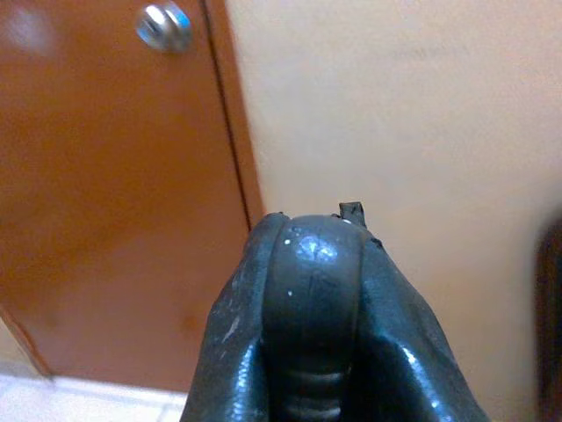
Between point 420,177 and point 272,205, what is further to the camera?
point 272,205

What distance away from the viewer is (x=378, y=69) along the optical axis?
0.458 metres

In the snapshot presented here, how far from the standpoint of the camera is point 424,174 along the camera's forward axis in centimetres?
51.0

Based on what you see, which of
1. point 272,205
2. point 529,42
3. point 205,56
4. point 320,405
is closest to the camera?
point 320,405

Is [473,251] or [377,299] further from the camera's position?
[473,251]

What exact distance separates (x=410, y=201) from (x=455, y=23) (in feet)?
0.781

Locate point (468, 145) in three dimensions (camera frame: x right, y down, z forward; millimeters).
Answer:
(246, -79, 476)

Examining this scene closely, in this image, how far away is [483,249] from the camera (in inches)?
21.42

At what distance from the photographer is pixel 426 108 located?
46.6 centimetres

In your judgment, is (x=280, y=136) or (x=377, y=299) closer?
(x=377, y=299)

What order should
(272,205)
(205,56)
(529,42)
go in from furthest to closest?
(272,205), (205,56), (529,42)

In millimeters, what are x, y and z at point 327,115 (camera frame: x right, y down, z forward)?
(63, -126, 504)

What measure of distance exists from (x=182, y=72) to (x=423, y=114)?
0.351 meters

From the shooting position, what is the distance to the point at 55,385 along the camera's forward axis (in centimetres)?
108.2

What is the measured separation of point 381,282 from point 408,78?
44.9 cm

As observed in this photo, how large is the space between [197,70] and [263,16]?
0.128 meters

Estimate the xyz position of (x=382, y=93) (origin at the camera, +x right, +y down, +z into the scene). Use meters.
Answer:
(0.130, -0.146, 0.471)

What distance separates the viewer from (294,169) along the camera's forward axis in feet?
1.842

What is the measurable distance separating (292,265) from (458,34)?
462 millimetres

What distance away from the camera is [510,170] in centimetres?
47.8

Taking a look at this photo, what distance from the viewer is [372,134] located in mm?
501

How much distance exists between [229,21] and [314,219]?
1.582 ft

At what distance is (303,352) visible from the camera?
0.059 m
